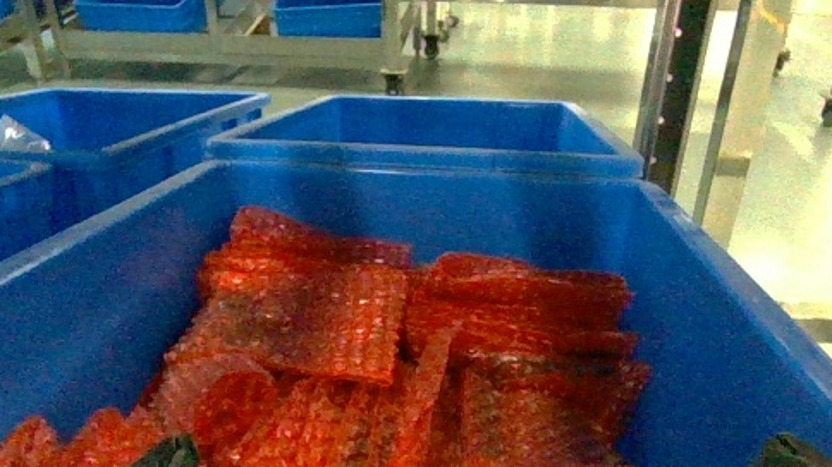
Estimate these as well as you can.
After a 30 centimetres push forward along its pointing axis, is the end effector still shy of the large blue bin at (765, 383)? No
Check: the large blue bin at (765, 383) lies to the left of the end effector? No
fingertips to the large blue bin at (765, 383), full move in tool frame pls Right by 13.3 centimetres, down by 9.6 centimetres, forward by 14.6 centimetres
